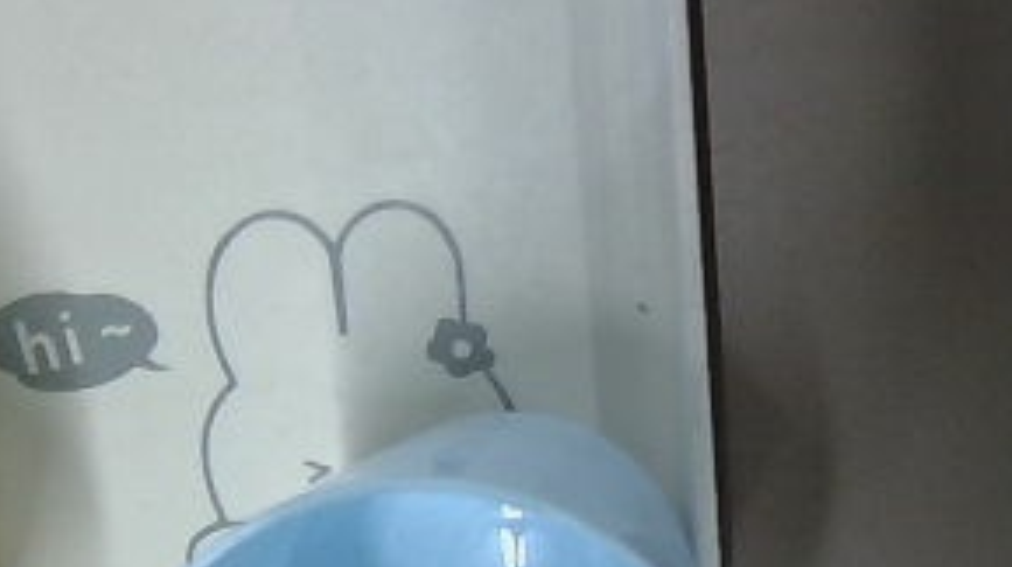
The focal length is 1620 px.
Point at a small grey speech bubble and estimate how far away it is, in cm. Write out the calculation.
Pixel: (61, 341)
Edges: (73, 295), (73, 390)
Size in pixels = 390 - 295 = 95 px
True size ≈ 1.4 cm
Distance = focal length * true size / size in pixels = 1620 * 1.4 / 95 = 23.9 cm
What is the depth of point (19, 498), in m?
0.244
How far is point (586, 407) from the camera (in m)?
0.237
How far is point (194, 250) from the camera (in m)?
0.231
